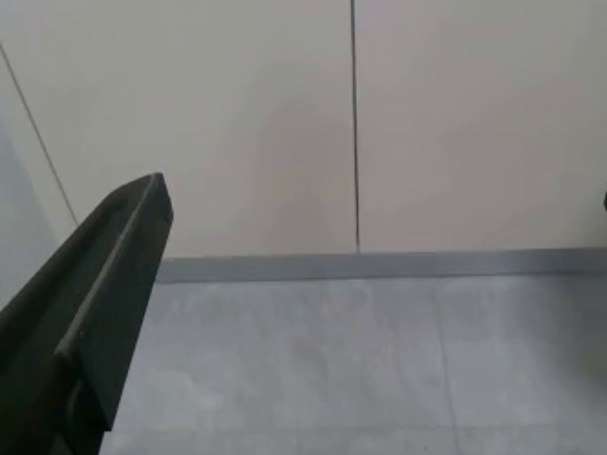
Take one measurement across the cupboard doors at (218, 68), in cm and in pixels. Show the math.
True span: about 39.3 cm
Edge pixels: (11, 68), (351, 68)
Apparent span = 351 - 11 = 340 px
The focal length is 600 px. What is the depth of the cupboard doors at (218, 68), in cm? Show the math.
Depth = focal length * true span / apparent span = 600 * 39.3 / 340 = 69.4 cm
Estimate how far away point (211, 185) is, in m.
0.81
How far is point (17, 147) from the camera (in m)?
0.76
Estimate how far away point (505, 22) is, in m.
0.66
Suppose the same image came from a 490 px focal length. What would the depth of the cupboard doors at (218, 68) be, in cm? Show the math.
Depth = focal length * true span / apparent span = 490 * 39.3 / 340 = 56.6 cm
